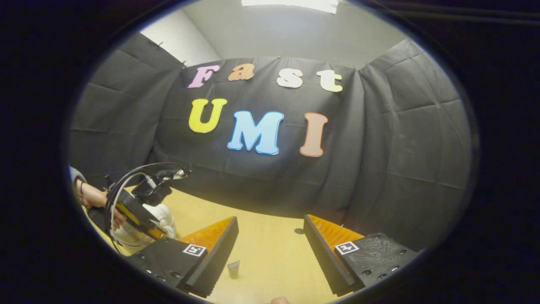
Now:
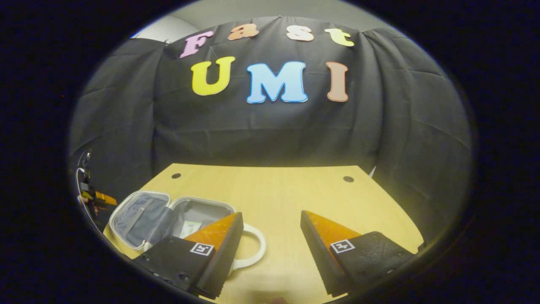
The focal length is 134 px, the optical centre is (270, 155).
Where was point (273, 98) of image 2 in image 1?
[249, 147]
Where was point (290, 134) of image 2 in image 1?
[257, 182]
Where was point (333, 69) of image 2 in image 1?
[311, 121]
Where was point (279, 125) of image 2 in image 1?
[249, 173]
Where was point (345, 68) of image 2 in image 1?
[325, 119]
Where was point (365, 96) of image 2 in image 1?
[343, 150]
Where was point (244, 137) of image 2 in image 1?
[218, 177]
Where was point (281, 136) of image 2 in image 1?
[248, 183]
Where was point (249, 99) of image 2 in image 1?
[229, 145]
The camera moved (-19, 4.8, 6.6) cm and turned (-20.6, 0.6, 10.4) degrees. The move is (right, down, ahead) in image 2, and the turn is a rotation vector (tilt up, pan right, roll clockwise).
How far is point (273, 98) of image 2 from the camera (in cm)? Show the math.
Same point in image 1: (249, 147)
Lens distortion: too large to triangulate
Depth by eye ≈ 67.0 cm
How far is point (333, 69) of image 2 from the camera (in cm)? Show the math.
Same point in image 1: (311, 121)
Lens distortion: too large to triangulate
Depth by eye ≈ 56.3 cm
